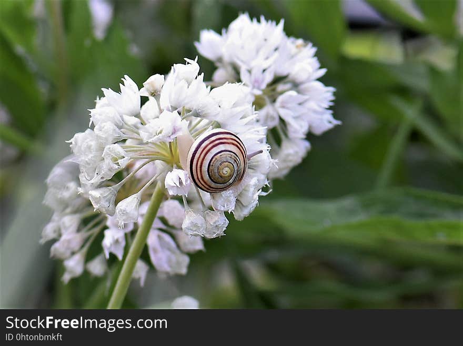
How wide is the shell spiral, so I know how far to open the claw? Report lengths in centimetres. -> 1.8cm
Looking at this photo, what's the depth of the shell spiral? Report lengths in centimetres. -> 23.8cm
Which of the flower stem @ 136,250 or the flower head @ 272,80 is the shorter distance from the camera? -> the flower stem
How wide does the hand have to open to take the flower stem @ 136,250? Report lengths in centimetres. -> 0.4cm
